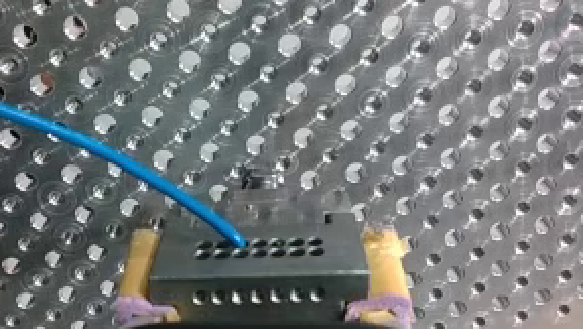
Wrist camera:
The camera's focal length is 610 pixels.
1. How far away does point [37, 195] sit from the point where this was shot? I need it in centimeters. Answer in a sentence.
That's 25.8 cm.
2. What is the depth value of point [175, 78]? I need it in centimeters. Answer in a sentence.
It's 24.1 cm away.
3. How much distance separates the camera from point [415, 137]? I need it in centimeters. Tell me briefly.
Around 25.9 cm.
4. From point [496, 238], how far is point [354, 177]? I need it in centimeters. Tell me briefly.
roughly 7.3 cm
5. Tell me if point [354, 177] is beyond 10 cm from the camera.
yes
